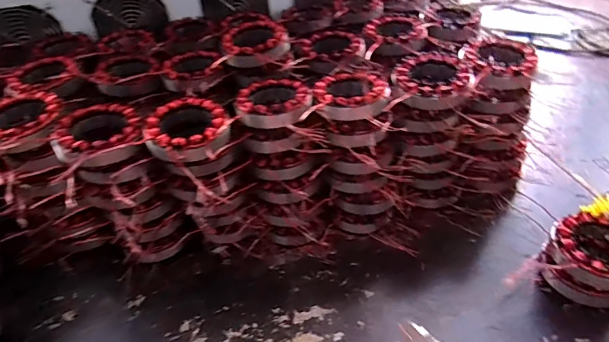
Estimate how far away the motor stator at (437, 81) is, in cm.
47.4
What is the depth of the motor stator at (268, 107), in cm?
46.2
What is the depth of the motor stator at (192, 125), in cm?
42.9
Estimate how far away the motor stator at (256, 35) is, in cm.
52.6
